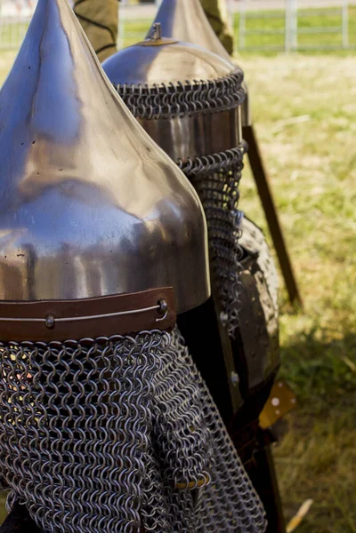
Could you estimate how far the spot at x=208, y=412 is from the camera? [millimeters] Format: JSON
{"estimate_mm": 1515}

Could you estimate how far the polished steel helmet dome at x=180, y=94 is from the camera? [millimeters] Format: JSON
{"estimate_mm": 1526}

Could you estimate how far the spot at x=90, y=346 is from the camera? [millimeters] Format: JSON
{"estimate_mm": 1273}

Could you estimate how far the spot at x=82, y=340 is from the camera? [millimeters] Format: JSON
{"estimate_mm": 1248}

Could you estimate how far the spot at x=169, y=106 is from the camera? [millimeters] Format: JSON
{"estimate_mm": 1525}

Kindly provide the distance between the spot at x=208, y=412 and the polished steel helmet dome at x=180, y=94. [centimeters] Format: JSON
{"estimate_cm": 41.0}

